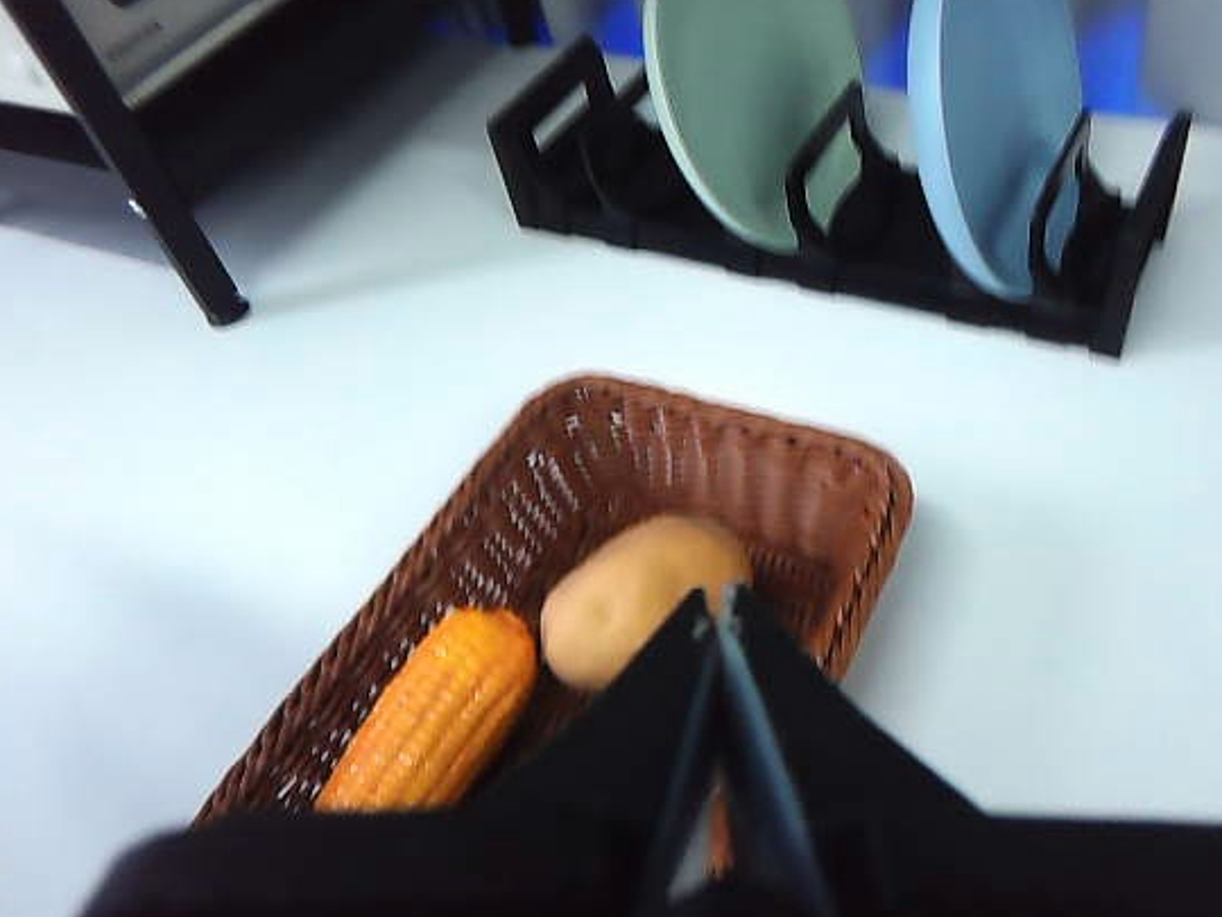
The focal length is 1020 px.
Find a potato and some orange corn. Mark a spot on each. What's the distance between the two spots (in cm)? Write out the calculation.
Potato: at (614, 601), depth ~ 39.8 cm
Orange corn: at (446, 709), depth ~ 39.2 cm
Offset across the image ~ 7.5 cm
Depth offset = 39.8 - 39.2 = 0.6 cm
Total distance = sqrt(offset across the image**2 + depth offset**2) = sqrt(7.5**2 + 0.6**2) = 7.5 cm
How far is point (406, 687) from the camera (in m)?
0.398
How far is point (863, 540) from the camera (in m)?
0.429
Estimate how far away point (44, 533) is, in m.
0.581
